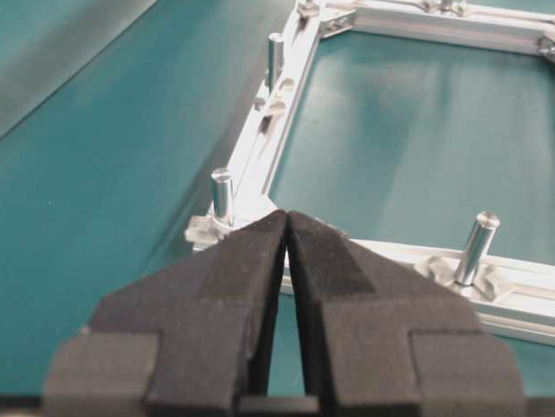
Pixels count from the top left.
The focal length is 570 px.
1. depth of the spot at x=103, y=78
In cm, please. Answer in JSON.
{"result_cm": 52.4}
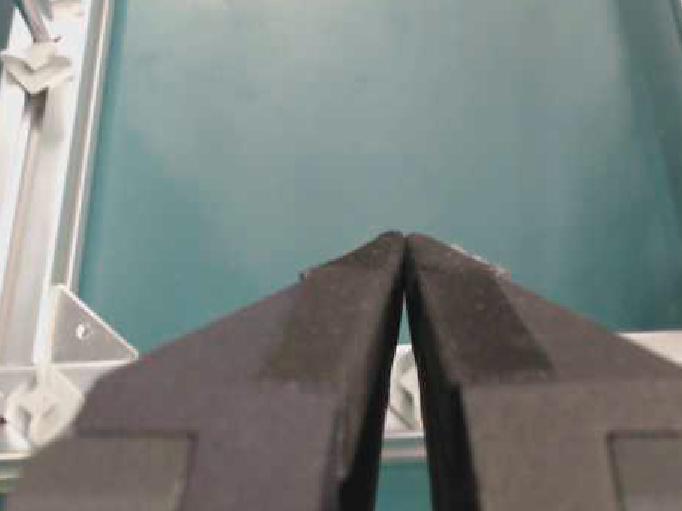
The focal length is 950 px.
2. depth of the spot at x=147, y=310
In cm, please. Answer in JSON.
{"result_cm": 34.4}
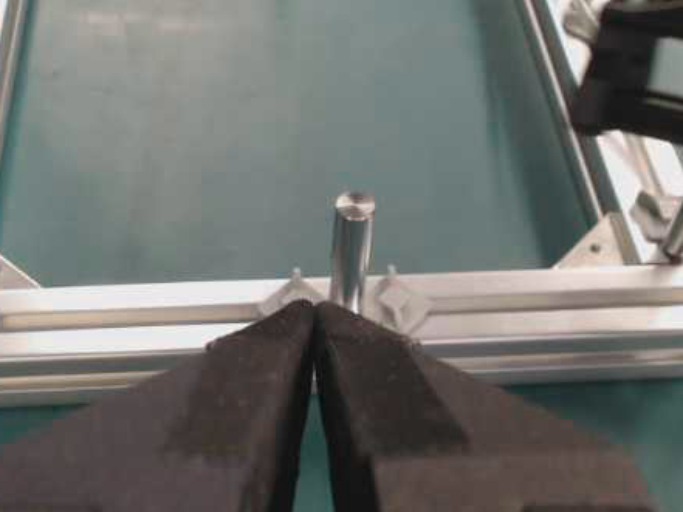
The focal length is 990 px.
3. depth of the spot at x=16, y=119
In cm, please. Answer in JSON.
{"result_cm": 42.7}
